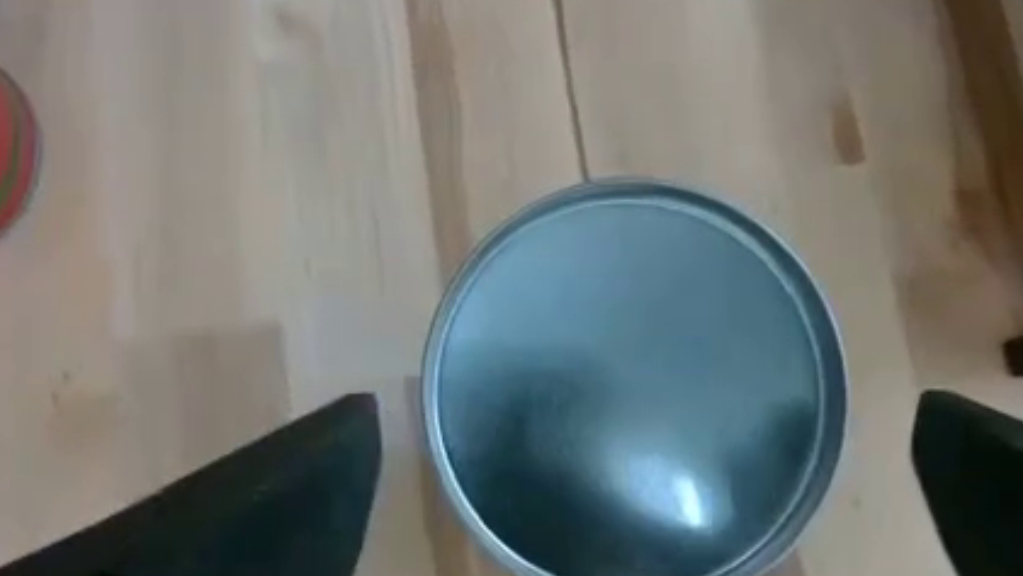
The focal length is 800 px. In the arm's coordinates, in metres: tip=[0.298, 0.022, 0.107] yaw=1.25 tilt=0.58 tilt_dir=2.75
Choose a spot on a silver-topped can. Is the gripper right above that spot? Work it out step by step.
Silver-topped can: at (632, 385)
Spot straight below the gripper: (646, 447)
Gap right in the image ≈ -0.002 m
Gap up in the image ≈ 0.010 m
Image right, in the arm's axes = (cos(yaw), sin(yaw)) = (cos(1.25), sin(1.25)) = (0.315, 0.949)
Image up, in the arm's axes = (-sin(yaw), cos(yaw)) = (-0.949, 0.315)
Move = gap right · image right + gap up · image up = -0.002 · (0.315, 0.949) + 0.010 · (-0.949, 0.315) = (-0.010, 0.001) m
Target = tip + move = (0.298, 0.022) + (-0.010, 0.001) = (0.288, 0.023) m
Length of the move = √((-0.010)² + 0.001²) = 0.010 m
Lined up (within 0.02 m)? 0.010 < 0.02, so yes
